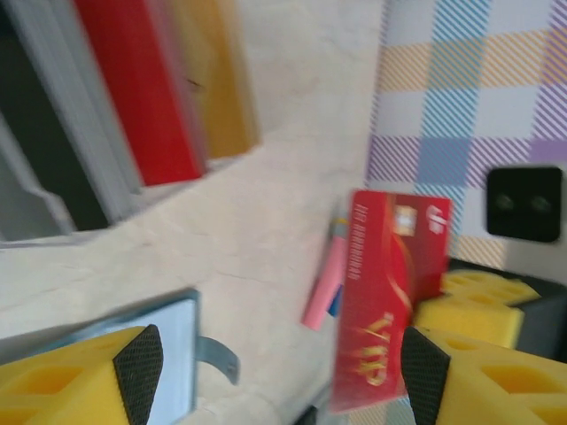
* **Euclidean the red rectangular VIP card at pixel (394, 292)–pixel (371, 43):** 56 cm
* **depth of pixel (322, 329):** 54 cm
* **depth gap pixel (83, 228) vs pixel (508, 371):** 8 cm
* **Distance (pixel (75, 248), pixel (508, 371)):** 20 cm
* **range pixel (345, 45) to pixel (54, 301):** 46 cm
